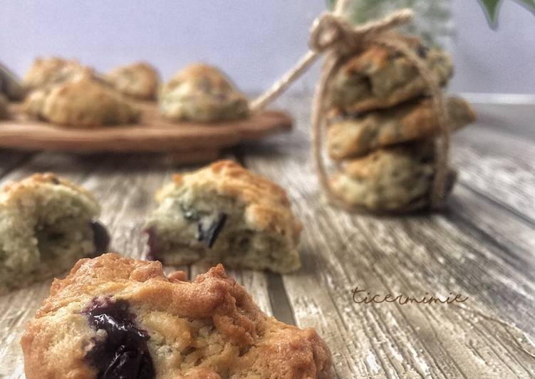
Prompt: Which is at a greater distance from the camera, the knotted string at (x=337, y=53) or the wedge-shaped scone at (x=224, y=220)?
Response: the knotted string

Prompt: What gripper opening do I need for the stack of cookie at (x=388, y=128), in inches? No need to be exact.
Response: 3 inches

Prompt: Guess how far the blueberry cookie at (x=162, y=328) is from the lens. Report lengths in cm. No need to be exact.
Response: 20 centimetres

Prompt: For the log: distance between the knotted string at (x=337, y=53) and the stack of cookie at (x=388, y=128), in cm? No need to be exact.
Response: 4 centimetres

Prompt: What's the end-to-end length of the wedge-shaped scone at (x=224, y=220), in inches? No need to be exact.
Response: 2 inches

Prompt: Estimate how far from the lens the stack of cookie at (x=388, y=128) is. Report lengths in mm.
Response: 316 millimetres

